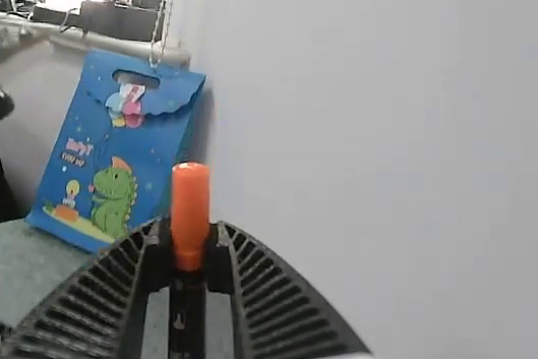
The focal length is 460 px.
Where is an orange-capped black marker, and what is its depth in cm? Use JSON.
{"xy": [190, 177], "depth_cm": 12.0}
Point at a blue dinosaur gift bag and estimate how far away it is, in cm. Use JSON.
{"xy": [125, 131], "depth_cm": 61.1}
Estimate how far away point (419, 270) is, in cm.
44.4
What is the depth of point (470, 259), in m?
0.41
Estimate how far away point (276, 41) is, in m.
0.54
